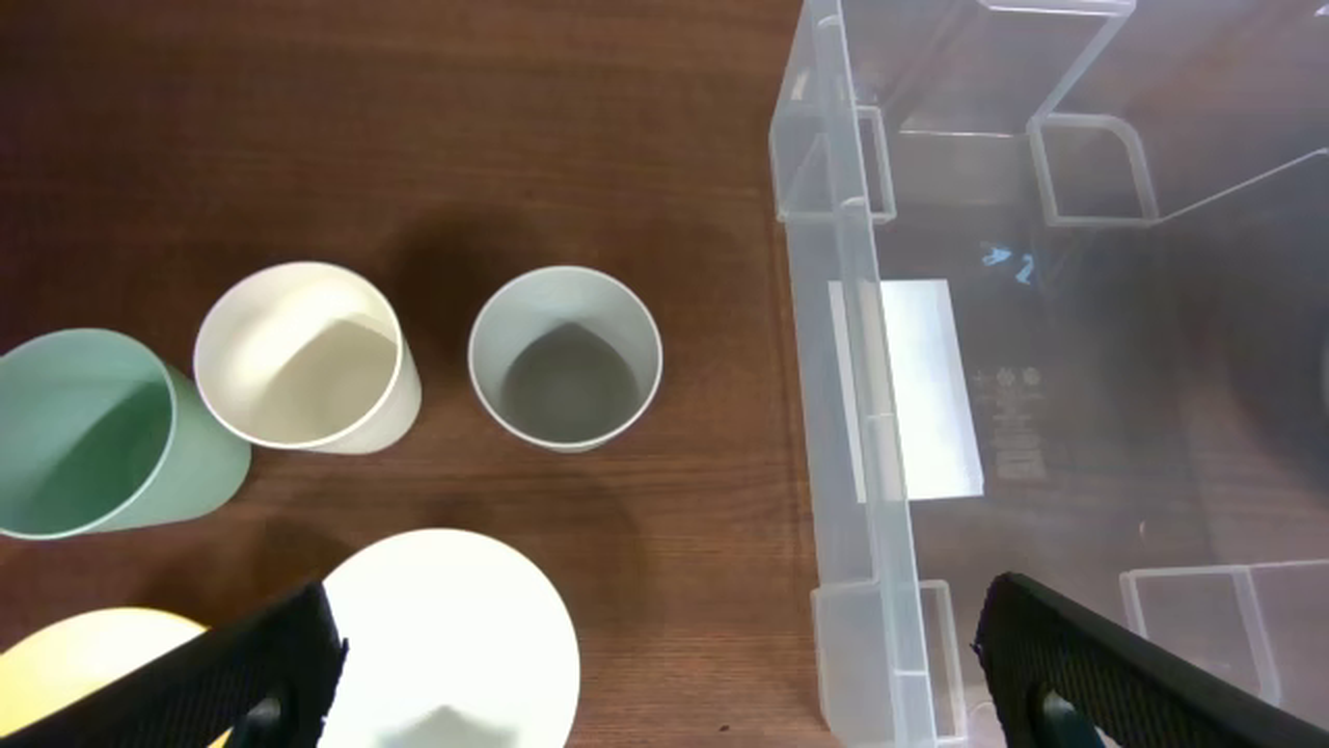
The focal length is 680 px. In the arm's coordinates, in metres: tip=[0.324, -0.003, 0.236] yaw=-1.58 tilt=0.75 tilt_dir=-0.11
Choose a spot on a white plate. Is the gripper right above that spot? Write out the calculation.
White plate: at (464, 668)
Where the gripper would land: (614, 588)
Offset right in the picture ≈ -0.068 m
Offset up in the picture ≈ -0.036 m
Picture right, in the arm's axes = (cos(yaw), sin(yaw)) = (cos(-1.58), sin(-1.58)) = (-0.009, -1.000)
Picture up, in the arm's axes = (-sin(yaw), cos(yaw)) = (1.000, -0.009)
Move = offset right × picture right + offset up × picture up = -0.068 × (-0.009, -1.000) + (-0.036) × (1.000, -0.009) = (-0.035, 0.068) m
New position = tip + move = (0.324, -0.003) + (-0.035, 0.068) = (0.289, 0.065) m
Length of the move = √((-0.035)² + 0.068²) = 0.076 m
Lined up (within 0.02 m)? 0.076 ≥ 0.02, so no
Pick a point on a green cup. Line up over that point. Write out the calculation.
Green cup: at (121, 460)
Where the gripper would land: (614, 588)
Offset right in the picture ≈ -0.232 m
Offset up in the picture ≈ 0.054 m
Picture right, in the arm's axes = (cos(yaw), sin(yaw)) = (cos(-1.58), sin(-1.58)) = (-0.009, -1.000)
Picture up, in the arm's axes = (-sin(yaw), cos(yaw)) = (1.000, -0.009)
Move = offset right × picture right + offset up × picture up = -0.232 × (-0.009, -1.000) + 0.054 × (1.000, -0.009) = (0.056, 0.232) m
New position = tip + move = (0.324, -0.003) + (0.056, 0.232) = (0.380, 0.229) m
Length of the move = √(0.056² + 0.232²) = 0.239 m
Lined up before the move (within 0.02 m)? 0.239 ≥ 0.02, so no
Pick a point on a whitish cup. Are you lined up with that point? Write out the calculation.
Whitish cup: at (306, 377)
Where the gripper would land: (614, 588)
Offset right in the picture ≈ -0.153 m
Offset up in the picture ≈ 0.097 m
Picture right, in the arm's axes = (cos(yaw), sin(yaw)) = (cos(-1.58), sin(-1.58)) = (-0.009, -1.000)
Picture up, in the arm's axes = (-sin(yaw), cos(yaw)) = (1.000, -0.009)
Move = offset right × picture right + offset up × picture up = -0.153 × (-0.009, -1.000) + 0.097 × (1.000, -0.009) = (0.098, 0.152) m
New position = tip + move = (0.324, -0.003) + (0.098, 0.152) = (0.422, 0.149) m
Length of the move = √(0.098² + 0.152²) = 0.181 m
Lined up (within 0.02 m)? 0.181 ≥ 0.02, so no
